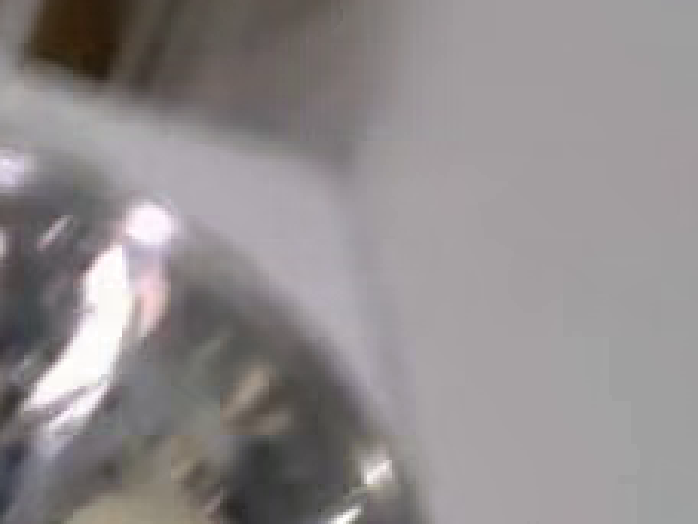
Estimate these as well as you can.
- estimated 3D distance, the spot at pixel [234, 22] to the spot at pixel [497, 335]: 844 millimeters
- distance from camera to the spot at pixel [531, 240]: 656 millimeters
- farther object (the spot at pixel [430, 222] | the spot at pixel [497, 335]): The spot at pixel [430, 222]
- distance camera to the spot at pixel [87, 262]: 403 millimeters
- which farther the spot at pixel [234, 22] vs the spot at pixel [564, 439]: The spot at pixel [234, 22]
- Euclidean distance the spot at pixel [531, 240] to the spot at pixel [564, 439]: 138 millimeters
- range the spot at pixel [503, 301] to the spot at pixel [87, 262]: 333 millimeters
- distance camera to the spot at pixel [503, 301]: 665 millimeters
